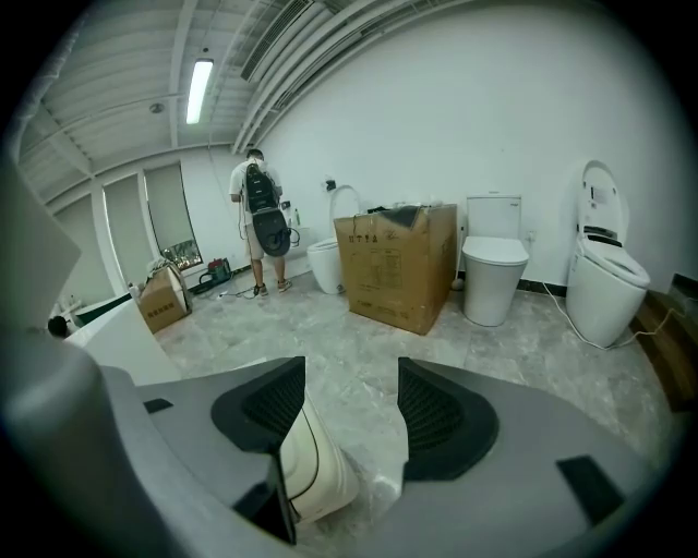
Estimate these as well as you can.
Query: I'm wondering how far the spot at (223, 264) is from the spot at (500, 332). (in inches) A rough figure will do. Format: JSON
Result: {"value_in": 148}
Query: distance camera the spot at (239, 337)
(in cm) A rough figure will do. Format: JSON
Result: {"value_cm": 106}
